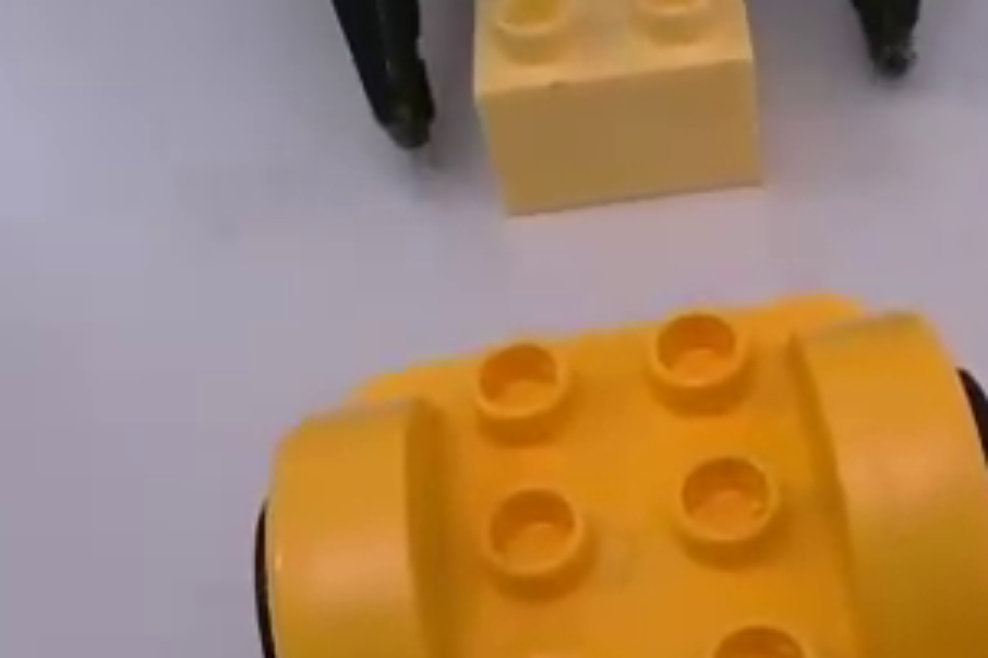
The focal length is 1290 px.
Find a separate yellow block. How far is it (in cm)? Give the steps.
Pixel: (613, 60)
Edge pixels: (474, 66), (747, 29)
Span in pixels = √((747 - 474)² + (66 - 29)²) = 275 px
Real span ≈ 3.1 cm
Distance = focal length × real span / span in pixels = 1290 × 3.1 / 275 = 14.5 cm
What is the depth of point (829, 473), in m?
0.102
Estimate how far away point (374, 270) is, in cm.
15.9
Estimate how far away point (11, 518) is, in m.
0.143
